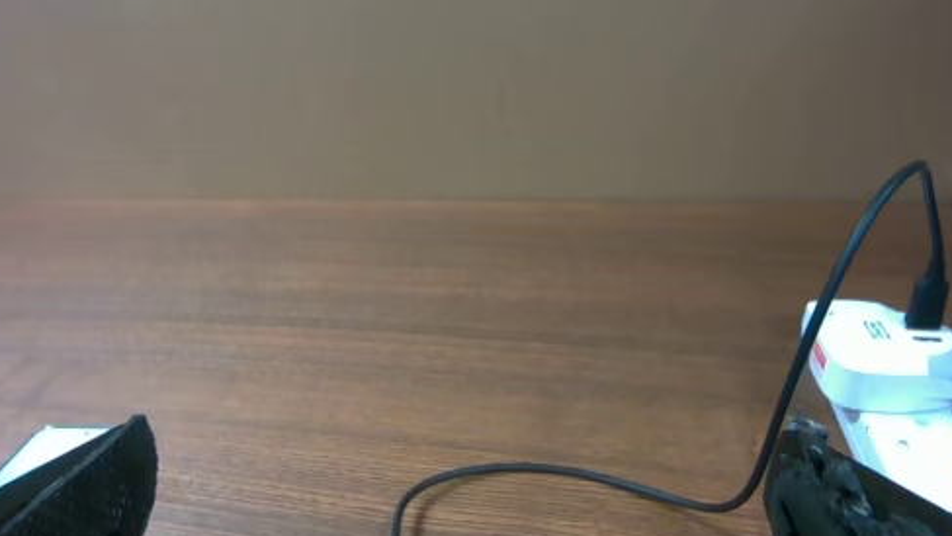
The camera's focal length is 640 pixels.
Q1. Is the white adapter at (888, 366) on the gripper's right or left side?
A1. right

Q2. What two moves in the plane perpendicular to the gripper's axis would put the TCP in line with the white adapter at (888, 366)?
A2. right 0.202 m, then down 0.115 m

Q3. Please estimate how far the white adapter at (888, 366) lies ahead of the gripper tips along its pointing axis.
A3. 0.175 m

